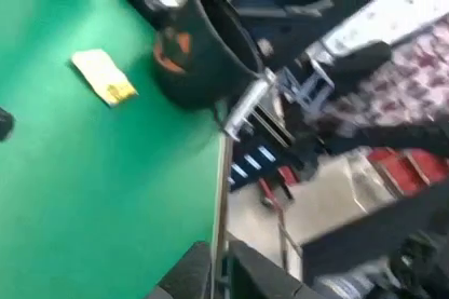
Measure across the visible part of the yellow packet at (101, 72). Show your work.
Real size ~ 8.2 cm
Opposite edges: (85, 51), (122, 99)
Size in pixels = sqrt((122 - 85)**2 + (99 - 51)**2) = 61 px
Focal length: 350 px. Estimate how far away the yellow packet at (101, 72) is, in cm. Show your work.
Distance = focal length * real size / size in pixels = 350 * 8.2 / 61 = 47.0 cm
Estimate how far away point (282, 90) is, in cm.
283.3
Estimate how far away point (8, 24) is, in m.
0.404
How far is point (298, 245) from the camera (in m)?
2.552
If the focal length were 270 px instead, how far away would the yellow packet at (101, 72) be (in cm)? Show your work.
Distance = focal length * real size / size in pixels = 270 * 8.2 / 61 = 36.3 cm
